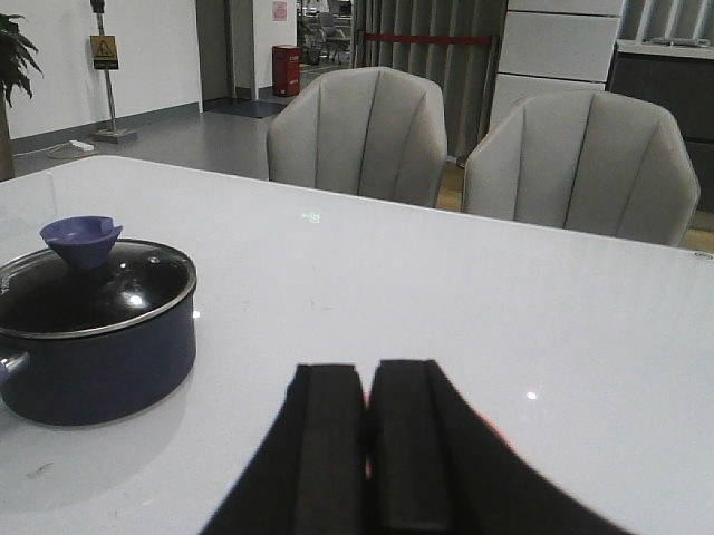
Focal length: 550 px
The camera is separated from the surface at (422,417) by 9.5 centimetres.
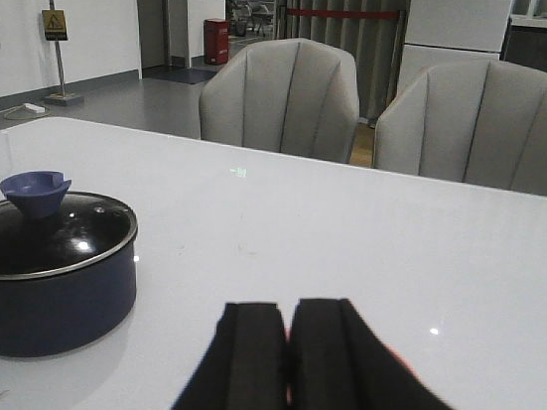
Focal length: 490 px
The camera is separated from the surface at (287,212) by 74.1 centimetres.
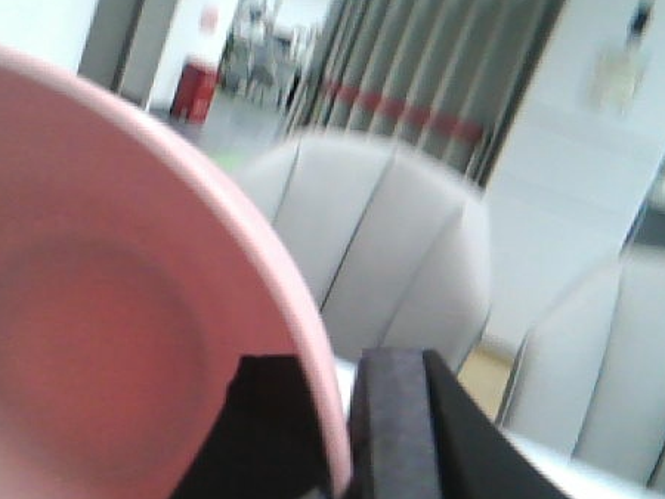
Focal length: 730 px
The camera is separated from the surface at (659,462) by 105.7 centimetres.
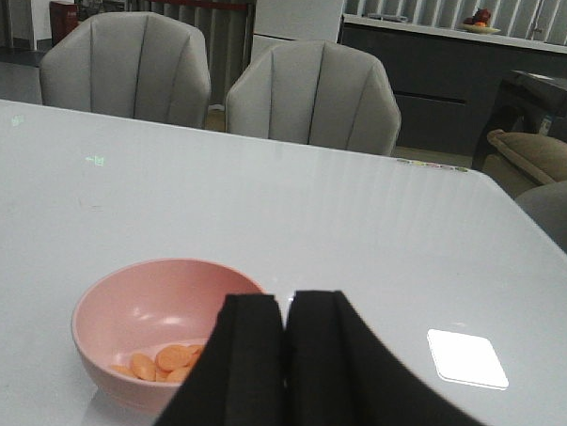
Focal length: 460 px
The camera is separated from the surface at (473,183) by 82.4 centimetres.
